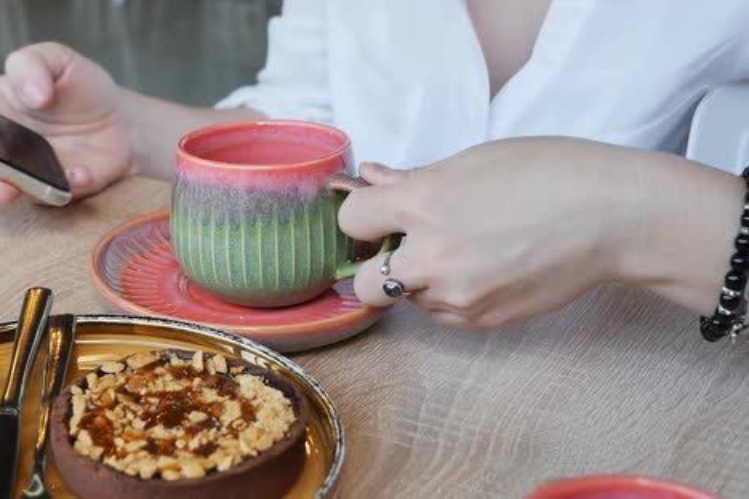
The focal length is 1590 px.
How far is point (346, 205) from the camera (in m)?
0.717
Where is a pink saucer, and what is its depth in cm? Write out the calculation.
Location: (173, 296)
Edge pixels: (93, 258), (365, 328)
Apparent size = sqrt((365 - 93)**2 + (328 - 258)**2) = 281 px
Real size ~ 13.5 cm
Distance = focal length * real size / apparent size = 1590 * 13.5 / 281 = 76.4 cm
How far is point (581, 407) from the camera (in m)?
0.683
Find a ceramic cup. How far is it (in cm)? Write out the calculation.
Location: (263, 210)
Edge pixels: (258, 122), (268, 306)
Apparent size = sqrt((268 - 258)**2 + (306 - 122)**2) = 184 px
Real size ~ 8.4 cm
Distance = focal length * real size / apparent size = 1590 * 8.4 / 184 = 72.6 cm
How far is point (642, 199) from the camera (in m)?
0.690
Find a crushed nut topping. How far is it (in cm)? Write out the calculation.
Location: (175, 415)
Edge pixels: (69, 418), (293, 415)
Apparent size = sqrt((293 - 69)**2 + (418 - 415)**2) = 224 px
Real size ~ 8.8 cm
Distance = focal length * real size / apparent size = 1590 * 8.8 / 224 = 62.5 cm
